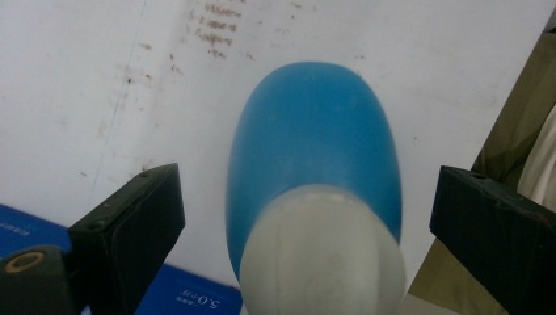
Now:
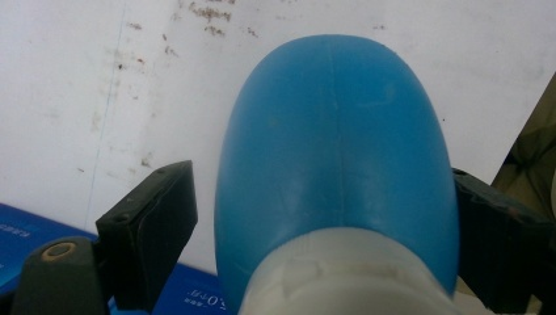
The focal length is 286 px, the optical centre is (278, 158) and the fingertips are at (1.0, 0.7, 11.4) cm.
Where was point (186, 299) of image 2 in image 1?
[178, 298]
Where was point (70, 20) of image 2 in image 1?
[86, 38]
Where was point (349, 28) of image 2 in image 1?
[334, 57]
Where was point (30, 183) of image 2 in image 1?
[32, 185]
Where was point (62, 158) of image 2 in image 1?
[66, 162]
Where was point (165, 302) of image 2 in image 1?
[157, 299]
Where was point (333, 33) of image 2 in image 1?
[317, 60]
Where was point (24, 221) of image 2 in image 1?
[25, 220]
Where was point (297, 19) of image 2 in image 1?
[289, 47]
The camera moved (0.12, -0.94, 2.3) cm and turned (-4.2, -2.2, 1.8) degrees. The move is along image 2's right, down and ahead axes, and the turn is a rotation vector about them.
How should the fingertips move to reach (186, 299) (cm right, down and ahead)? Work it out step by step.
Match in image 1: (178, 298)
Lens distortion: small
Without the rotation = (178, 298) rotated by (4.2, 2.2, -1.8) degrees = (197, 274)
Parallax in y = 274 − 299 = -25 px
Pixels from centre = 274 − 158 = 116 px
Depth = (focal length × move down − pixels from centre × move ahead) / parallax = (286 × (-0.94) − 116 × 2.3) / (-25) = (-268.84 − 266.8) / (-25) = -535.64 / (-25) = 21.4 cm
Right of the camera ≈ -6.9 cm
Down from the camera ≈ 10.7 cm
From the fingertips = (right, down, depth) − fingertips = (-6.9, 10.7, 21.4) − (1.0, 0.7, 11.4) = (-7.9, 10.0, 10.0) cm
Between the fingers? no
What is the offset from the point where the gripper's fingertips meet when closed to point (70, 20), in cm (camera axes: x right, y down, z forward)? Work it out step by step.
Match in image 1: (86, 38)
Lens distortion: small
Without the rotation = (86, 38) rotated by (4.2, 2.2, -1.8) degrees = (92, 22)
Parallax in x = 92 − 70 = 22 px
Pixels from centre = 92 − 278 = -186 px
Depth = (focal length × move right − pixels from centre × move ahead) / parallax = (286 × 0.12 − (-186) × 2.3) / 22 = (34.32 − (-427.8)) / 22 = 462.12 / 22 = 21.0 cm
Right of the camera ≈ -15.5 cm
Down from the camera ≈ -10.2 cm
From the fingertips = (right, down, depth) − fingertips = (-15.5, -10.2, 21.0) − (1.0, 0.7, 11.4) = (-16.5, -10.9, 9.6) cm
Between the fingers? no
